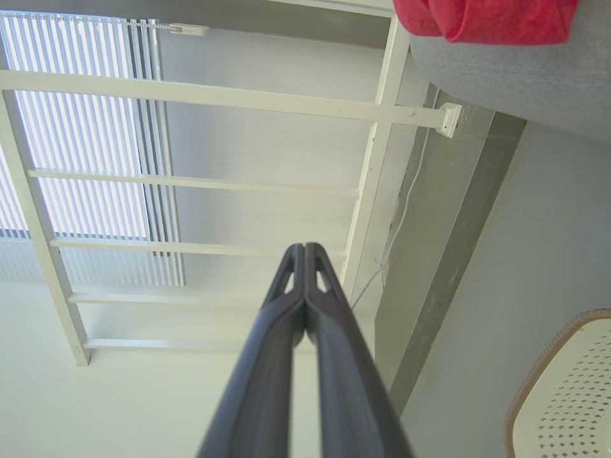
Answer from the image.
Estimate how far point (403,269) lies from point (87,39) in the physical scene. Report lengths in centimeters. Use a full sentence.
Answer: The distance of point (87,39) from point (403,269) is about 106.1 centimeters.
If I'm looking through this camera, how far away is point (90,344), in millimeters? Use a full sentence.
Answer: The distance from the camera to point (90,344) is 988 millimeters.
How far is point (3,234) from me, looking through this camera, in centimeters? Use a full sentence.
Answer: Along the camera's viewing axis, point (3,234) is 104.6 centimeters out.
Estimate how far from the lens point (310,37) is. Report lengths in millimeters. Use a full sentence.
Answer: In this image, the depth of point (310,37) is roughly 770 millimeters.
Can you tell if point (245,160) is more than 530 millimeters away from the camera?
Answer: Yes.
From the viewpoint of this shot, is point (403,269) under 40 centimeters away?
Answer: No.
